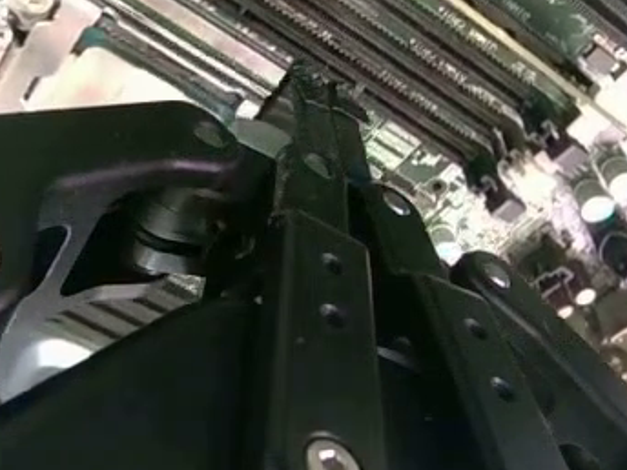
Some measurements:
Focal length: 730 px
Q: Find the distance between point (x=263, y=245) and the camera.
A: It's about 9.9cm away.
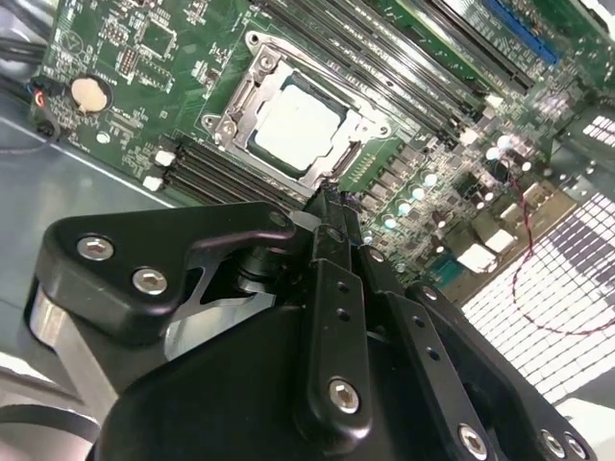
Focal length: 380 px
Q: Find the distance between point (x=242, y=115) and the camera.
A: It's about 23.0cm away.
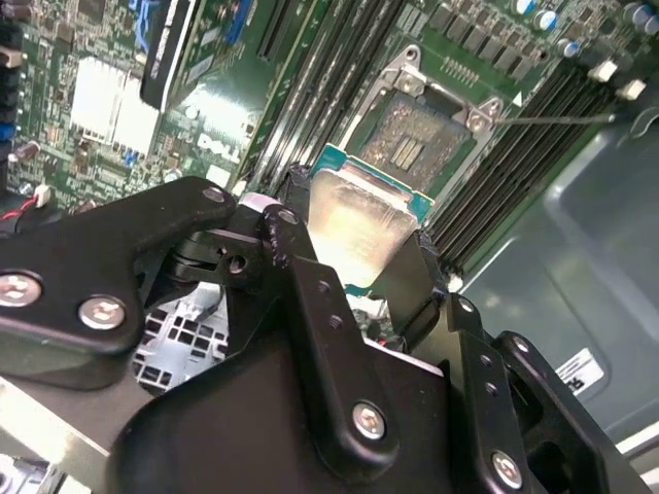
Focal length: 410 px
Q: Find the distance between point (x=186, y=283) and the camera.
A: It's about 9.9cm away.
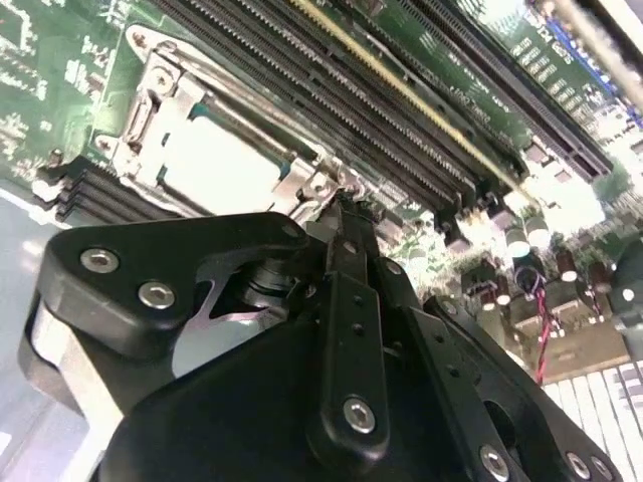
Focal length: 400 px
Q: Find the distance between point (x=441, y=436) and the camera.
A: It's about 6.9cm away.
